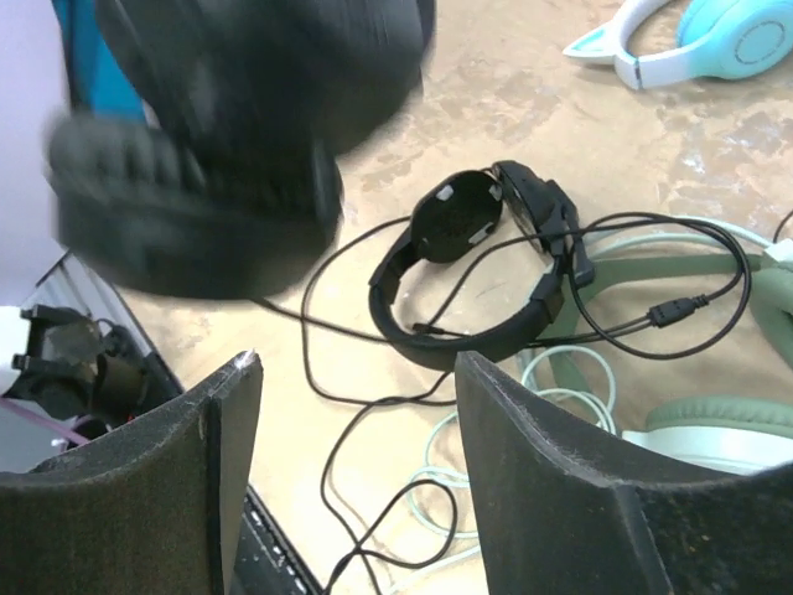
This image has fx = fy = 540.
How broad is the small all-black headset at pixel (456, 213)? Approximately 0.179 m
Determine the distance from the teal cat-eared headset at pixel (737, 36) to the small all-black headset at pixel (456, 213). Approximately 0.251 m
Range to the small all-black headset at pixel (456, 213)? Approximately 0.471 m
